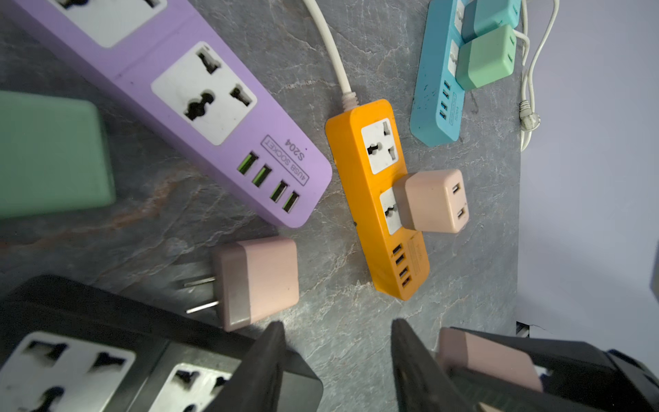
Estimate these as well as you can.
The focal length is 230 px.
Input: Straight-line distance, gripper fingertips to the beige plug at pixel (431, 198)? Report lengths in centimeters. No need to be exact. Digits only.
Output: 11
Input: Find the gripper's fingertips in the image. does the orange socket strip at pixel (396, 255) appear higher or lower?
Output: higher
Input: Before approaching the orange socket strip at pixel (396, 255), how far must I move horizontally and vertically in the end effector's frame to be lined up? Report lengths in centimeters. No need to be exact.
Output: right 6 and down 4
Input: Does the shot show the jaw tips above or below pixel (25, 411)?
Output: above
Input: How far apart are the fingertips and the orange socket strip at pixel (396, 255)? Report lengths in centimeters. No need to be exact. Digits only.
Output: 12
